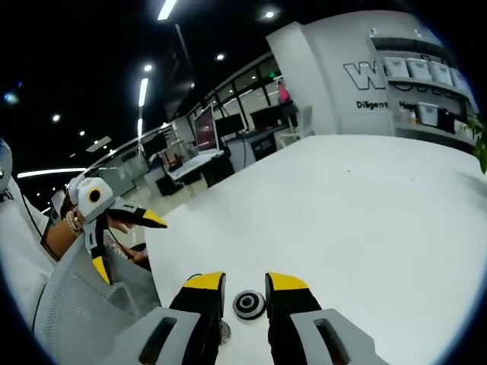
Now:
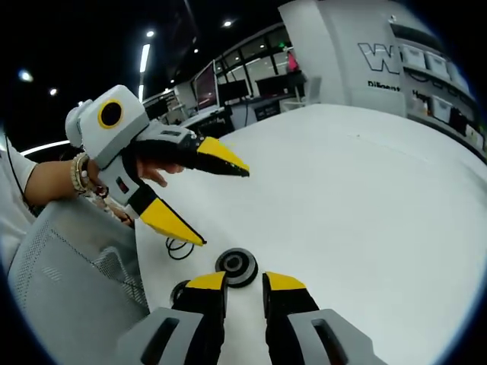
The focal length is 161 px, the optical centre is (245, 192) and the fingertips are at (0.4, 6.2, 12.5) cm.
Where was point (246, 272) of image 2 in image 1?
[257, 308]
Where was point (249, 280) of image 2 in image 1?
[259, 313]
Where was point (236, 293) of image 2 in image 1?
[248, 324]
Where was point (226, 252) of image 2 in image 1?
[241, 293]
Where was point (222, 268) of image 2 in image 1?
[238, 306]
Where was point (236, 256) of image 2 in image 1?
[249, 297]
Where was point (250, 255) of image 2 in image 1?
[260, 295]
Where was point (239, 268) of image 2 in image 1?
[251, 306]
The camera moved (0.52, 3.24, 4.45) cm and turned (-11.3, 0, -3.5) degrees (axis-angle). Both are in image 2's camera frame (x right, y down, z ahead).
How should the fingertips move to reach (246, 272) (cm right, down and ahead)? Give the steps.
Same point in image 1: (257, 308)
Lens distortion: too large to triangulate
Depth by eye ≈ 13.9 cm
Right of the camera ≈ 0.1 cm
Down from the camera ≈ 7.6 cm
From the fingertips = (right, down, depth) − fingertips = (0.1, 7.6, 13.9) − (0.4, 6.2, 12.5) = (-0.3, 1.4, 1.4) cm
Would closing now pinch that exact spot? maybe
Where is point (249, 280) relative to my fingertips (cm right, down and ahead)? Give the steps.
Same point in image 1: (259, 313)
Lens distortion: too large to triangulate
Depth by eye ≈ 13.9 cm
Right of the camera ≈ 0.3 cm
Down from the camera ≈ 8.5 cm
From the fingertips = (right, down, depth) − fingertips = (0.3, 8.5, 13.9) − (0.4, 6.2, 12.5) = (-0.1, 2.3, 1.4) cm
Would closing now pinch that exact spot? no
